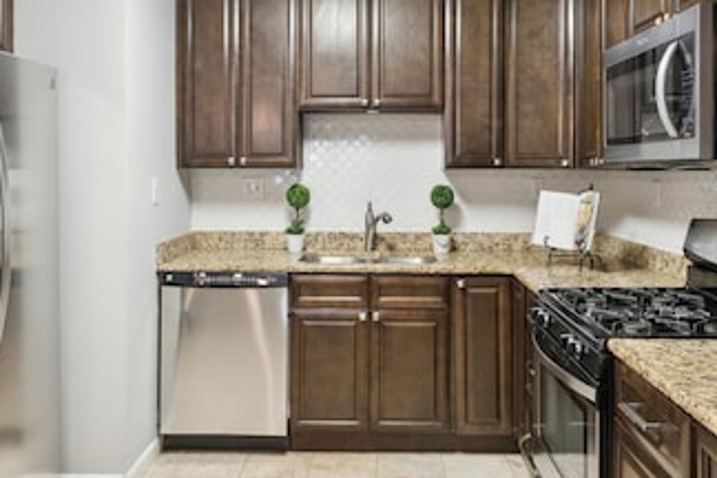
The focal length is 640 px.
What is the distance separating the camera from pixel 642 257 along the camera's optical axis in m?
3.03

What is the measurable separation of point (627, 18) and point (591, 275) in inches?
43.3

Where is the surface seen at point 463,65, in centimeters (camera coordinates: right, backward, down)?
(55, -327, -91)

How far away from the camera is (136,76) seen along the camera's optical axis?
9.07ft

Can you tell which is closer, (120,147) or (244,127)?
(120,147)

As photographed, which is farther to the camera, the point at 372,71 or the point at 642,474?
the point at 372,71

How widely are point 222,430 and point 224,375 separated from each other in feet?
0.88

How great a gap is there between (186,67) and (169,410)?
5.61 ft

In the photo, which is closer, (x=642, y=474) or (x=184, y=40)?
(x=642, y=474)

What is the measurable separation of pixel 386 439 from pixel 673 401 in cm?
201

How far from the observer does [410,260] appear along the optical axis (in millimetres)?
3596

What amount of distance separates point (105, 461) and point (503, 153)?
7.65 ft

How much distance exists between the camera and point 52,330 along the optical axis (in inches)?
105

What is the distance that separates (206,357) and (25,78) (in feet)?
4.96

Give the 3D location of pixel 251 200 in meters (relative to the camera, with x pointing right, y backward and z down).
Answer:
(-0.61, -3.69, -0.24)

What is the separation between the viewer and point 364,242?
3652 millimetres

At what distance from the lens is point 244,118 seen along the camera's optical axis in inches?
131

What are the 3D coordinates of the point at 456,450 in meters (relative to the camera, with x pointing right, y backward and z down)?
(0.48, -3.27, 1.01)

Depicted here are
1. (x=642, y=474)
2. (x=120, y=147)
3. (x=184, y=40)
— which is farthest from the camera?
(x=184, y=40)

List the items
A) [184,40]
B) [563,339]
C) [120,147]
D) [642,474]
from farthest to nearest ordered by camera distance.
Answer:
[184,40]
[120,147]
[563,339]
[642,474]

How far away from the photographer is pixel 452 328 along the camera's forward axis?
124 inches

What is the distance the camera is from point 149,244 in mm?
3030

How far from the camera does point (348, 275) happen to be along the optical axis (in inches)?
124
